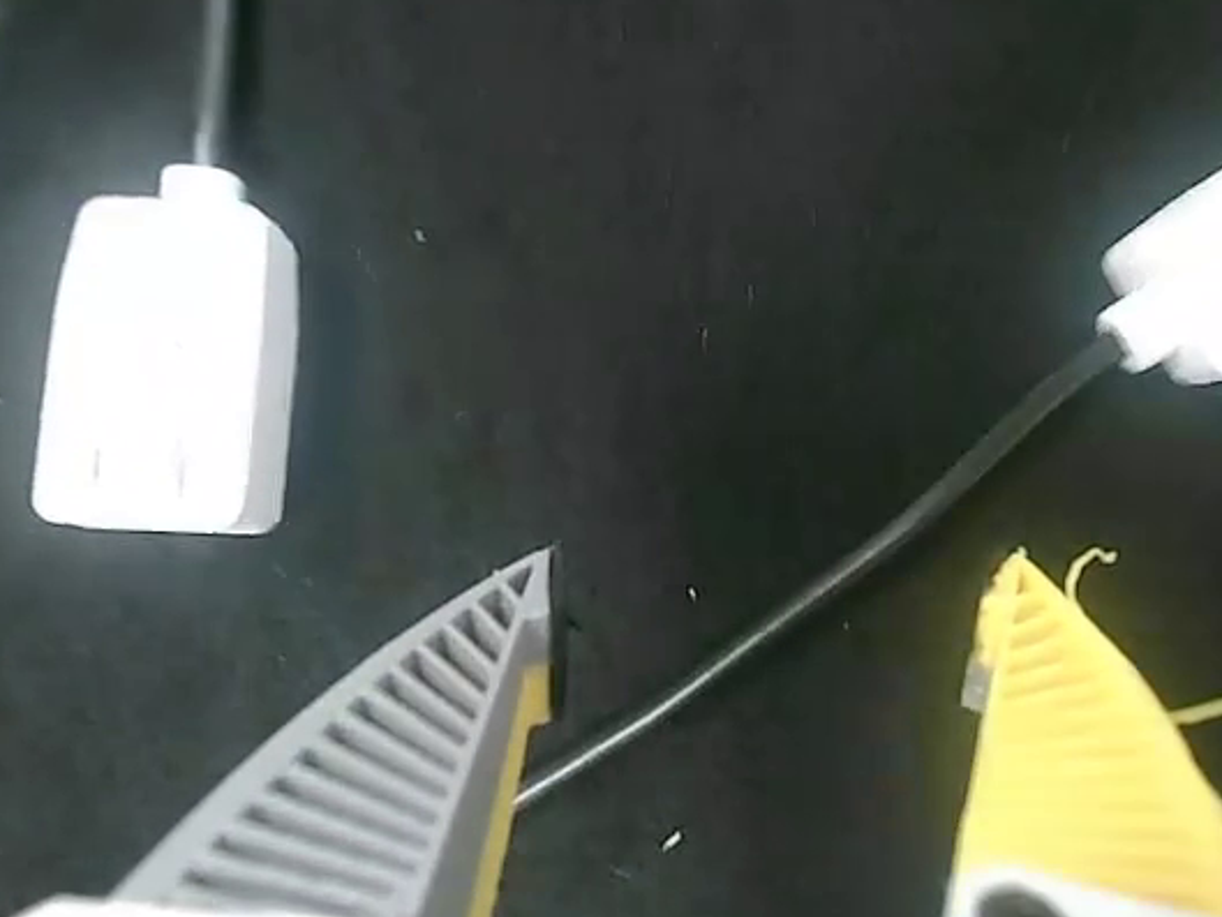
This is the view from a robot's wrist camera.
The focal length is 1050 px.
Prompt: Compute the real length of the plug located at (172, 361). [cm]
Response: 5.9 cm

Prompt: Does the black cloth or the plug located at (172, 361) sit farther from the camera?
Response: the black cloth

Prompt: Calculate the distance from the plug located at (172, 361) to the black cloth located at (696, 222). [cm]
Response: 8.7 cm

